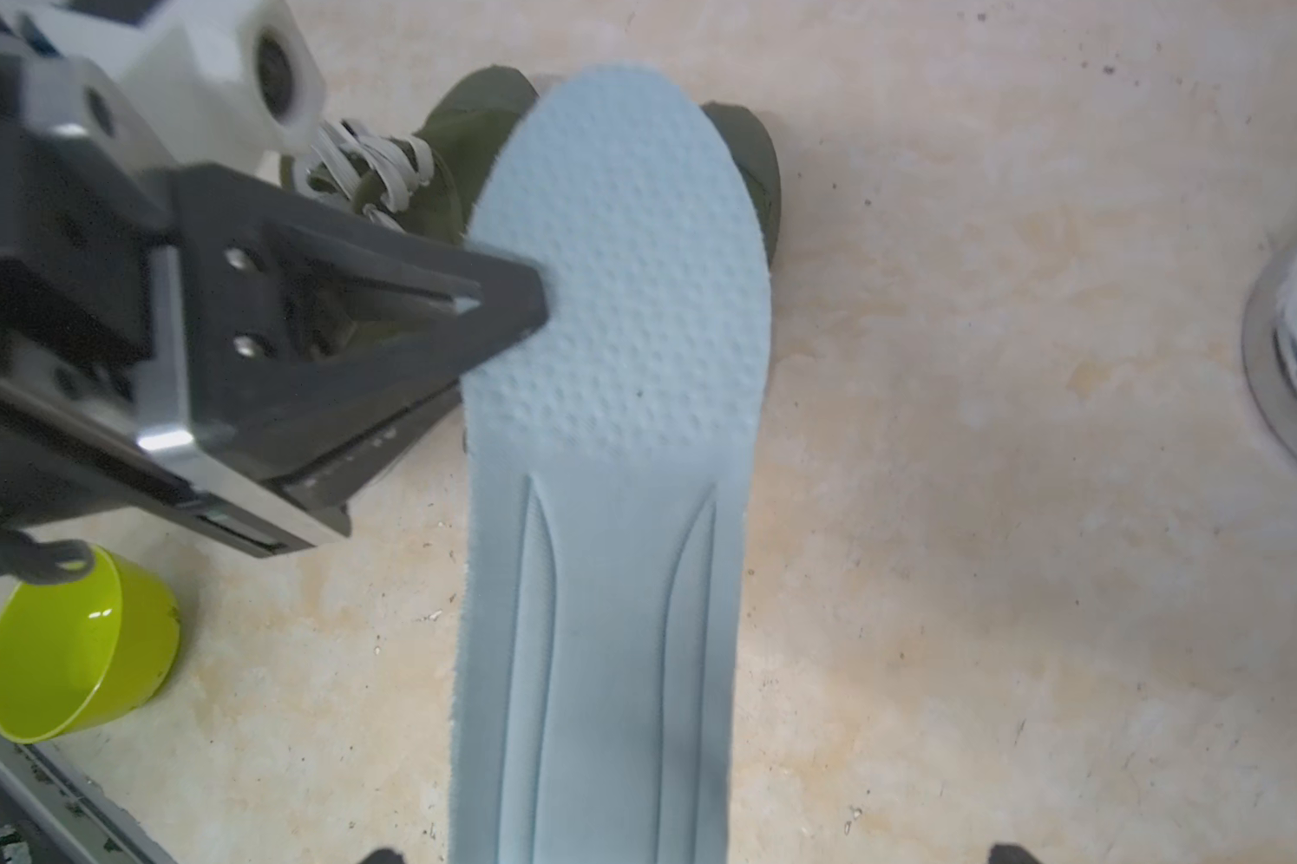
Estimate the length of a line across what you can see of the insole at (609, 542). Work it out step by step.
Real span ≈ 6.4 cm
Edges: (471, 536), (743, 548)
Span in pixels = sqrt((743 - 471)^2 + (548 - 536)^2) = 272 px
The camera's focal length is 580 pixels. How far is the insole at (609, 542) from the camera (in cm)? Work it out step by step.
Distance = focal length * real span / span in pixels = 580 * 6.4 / 272 = 13.6 cm
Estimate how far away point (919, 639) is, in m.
0.269
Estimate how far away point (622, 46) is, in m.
0.409
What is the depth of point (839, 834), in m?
0.259
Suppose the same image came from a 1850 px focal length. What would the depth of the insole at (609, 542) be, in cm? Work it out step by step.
Distance = focal length * real span / span in pixels = 1850 * 6.4 / 272 = 43.5 cm
